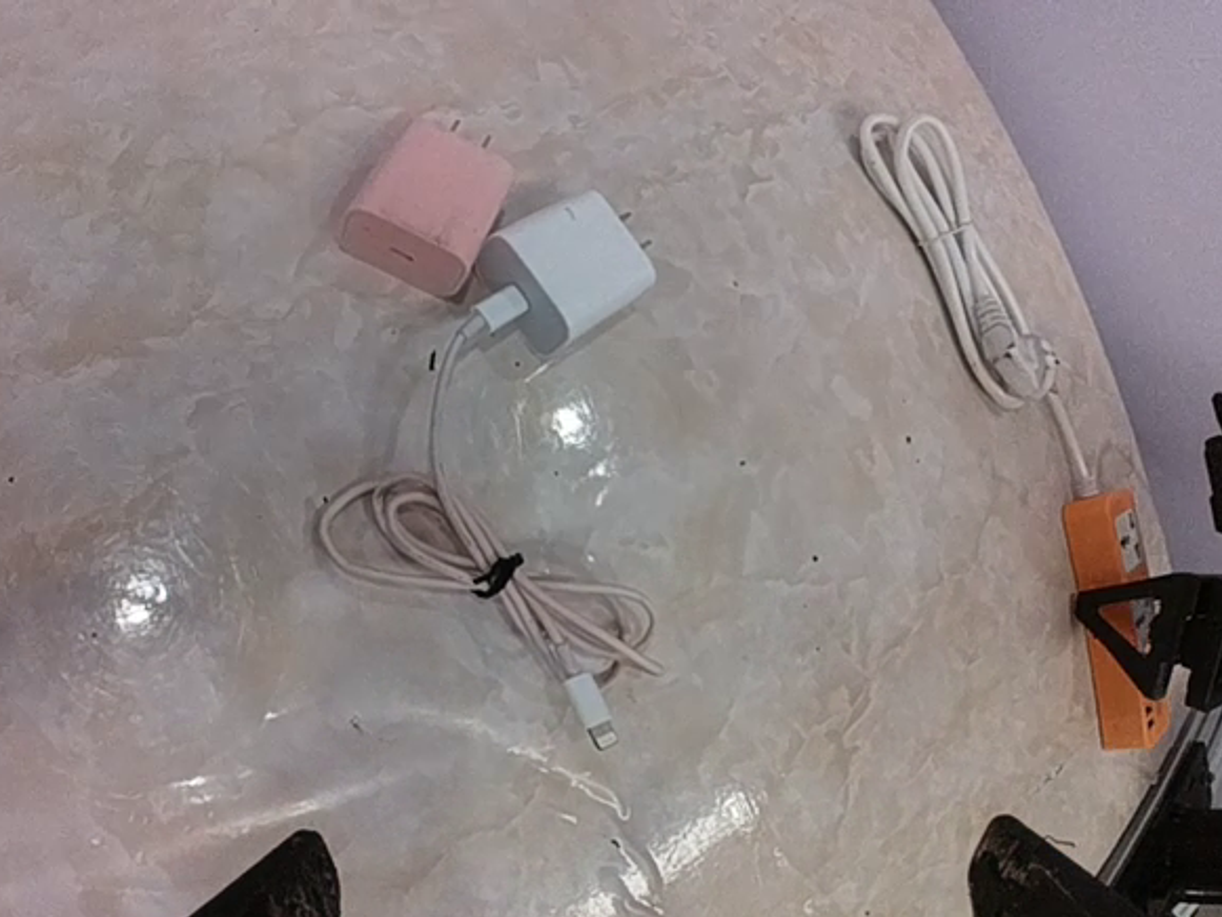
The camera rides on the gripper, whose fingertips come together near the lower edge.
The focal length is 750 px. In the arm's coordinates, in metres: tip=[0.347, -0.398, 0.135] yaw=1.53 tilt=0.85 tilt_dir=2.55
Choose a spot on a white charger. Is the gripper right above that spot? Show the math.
White charger: at (568, 263)
Going straight down, the gripper lands at: (429, 775)
Offset right in the picture ~ 0.029 m
Offset up in the picture ~ 0.152 m
Picture right, in the arm's axes = (cos(yaw), sin(yaw)) = (cos(1.53), sin(1.53)) = (0.041, 0.999)
Picture up, in the arm's axes = (-sin(yaw), cos(yaw)) = (-0.999, 0.041)
Move = offset right * picture right + offset up * picture up = 0.029 * (0.041, 0.999) + 0.152 * (-0.999, 0.041) = (-0.151, 0.035) m
Goal = tip + move = (0.347, -0.398) + (-0.151, 0.035) = (0.196, -0.363) m
Length of the move = sqrt((-0.151)**2 + 0.035**2) = 0.155 m
Lined up (within 0.02 m)? 0.155 >= 0.02, so no
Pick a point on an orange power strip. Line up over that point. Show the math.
Orange power strip: at (1101, 526)
Going straight down, the gripper lands at: (429, 775)
Offset right in the picture ~ 0.371 m
Offset up in the picture ~ 0.100 m
Picture right, in the arm's axes = (cos(yaw), sin(yaw)) = (cos(1.53), sin(1.53)) = (0.041, 0.999)
Picture up, in the arm's axes = (-sin(yaw), cos(yaw)) = (-0.999, 0.041)
Move = offset right * picture right + offset up * picture up = 0.371 * (0.041, 0.999) + 0.100 * (-0.999, 0.041) = (-0.085, 0.375) m
Goal = tip + move = (0.347, -0.398) + (-0.085, 0.375) = (0.262, -0.023) m
Length of the move = sqrt((-0.085)**2 + 0.375**2) = 0.385 m
Already lined up (within 0.02 m)? 0.385 >= 0.02, so no
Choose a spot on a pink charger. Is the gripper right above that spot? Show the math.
Pink charger: at (423, 211)
Going straight down, the gripper lands at: (429, 775)
Offset right in the picture ~ -0.019 m
Offset up in the picture ~ 0.158 m
Picture right, in the arm's axes = (cos(yaw), sin(yaw)) = (cos(1.53), sin(1.53)) = (0.041, 0.999)
Picture up, in the arm's axes = (-sin(yaw), cos(yaw)) = (-0.999, 0.041)
Move = offset right * picture right + offset up * picture up = -0.019 * (0.041, 0.999) + 0.158 * (-0.999, 0.041) = (-0.159, -0.013) m
Goal = tip + move = (0.347, -0.398) + (-0.159, -0.013) = (0.188, -0.411) m
Length of the move = sqrt((-0.159)**2 + (-0.013)**2) = 0.160 m
Lined up (within 0.02 m)? 0.160 >= 0.02, so no
